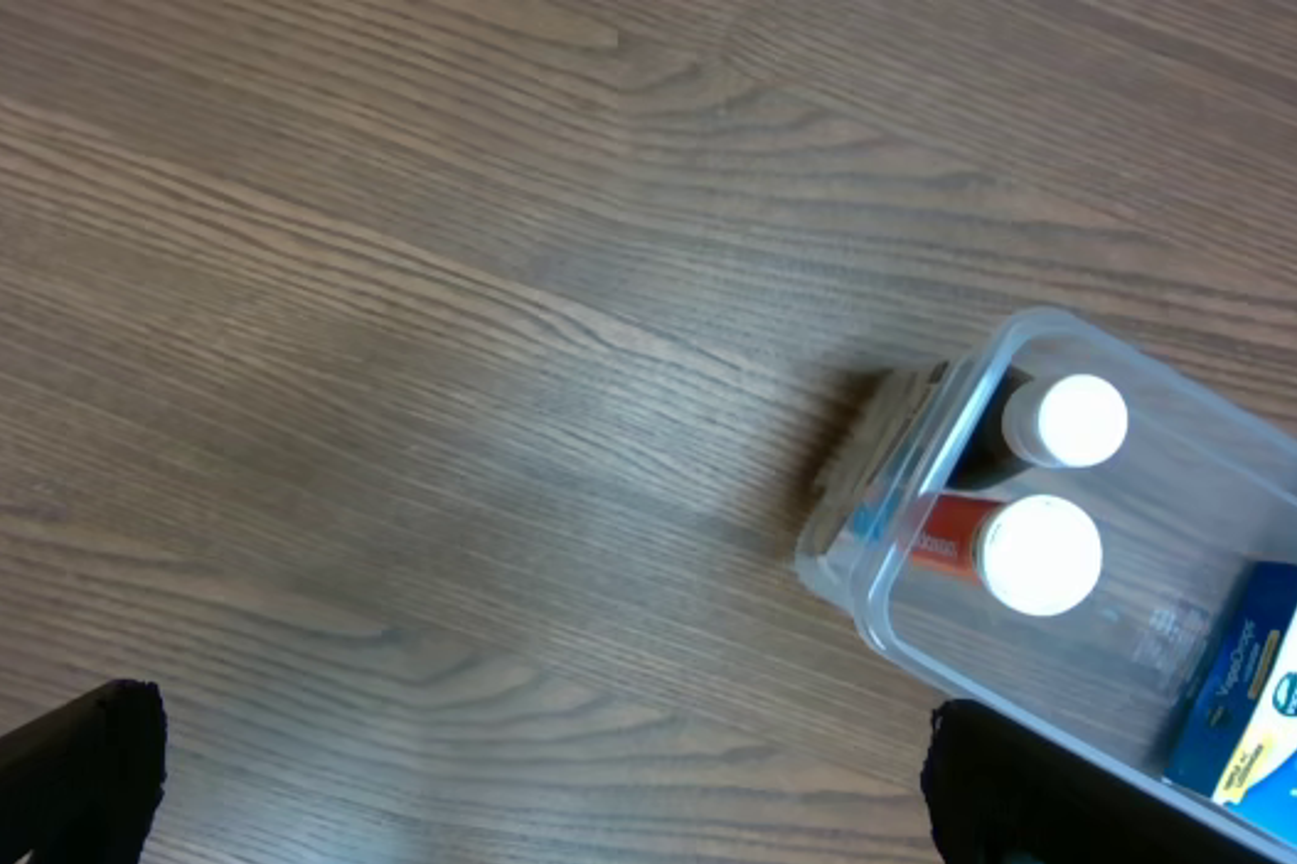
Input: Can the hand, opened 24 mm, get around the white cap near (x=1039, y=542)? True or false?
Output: False
